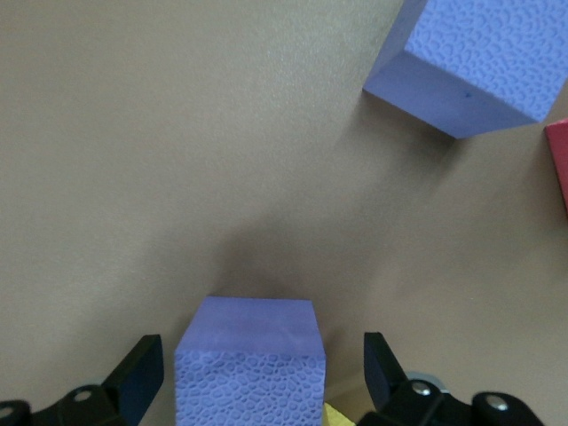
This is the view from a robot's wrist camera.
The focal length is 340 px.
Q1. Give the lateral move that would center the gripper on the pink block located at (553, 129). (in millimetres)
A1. Right 153 millimeters.

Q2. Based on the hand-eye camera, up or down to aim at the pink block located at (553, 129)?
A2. Up.

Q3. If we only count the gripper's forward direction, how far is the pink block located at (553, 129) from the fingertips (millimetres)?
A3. 28 millimeters.

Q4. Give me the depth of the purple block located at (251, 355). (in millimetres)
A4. 135 millimeters.

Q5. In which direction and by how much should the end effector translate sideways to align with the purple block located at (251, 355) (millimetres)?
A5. Left 3 millimeters.

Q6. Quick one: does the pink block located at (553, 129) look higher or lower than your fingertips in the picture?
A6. Higher.

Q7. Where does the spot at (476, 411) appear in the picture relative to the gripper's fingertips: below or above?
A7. Below.

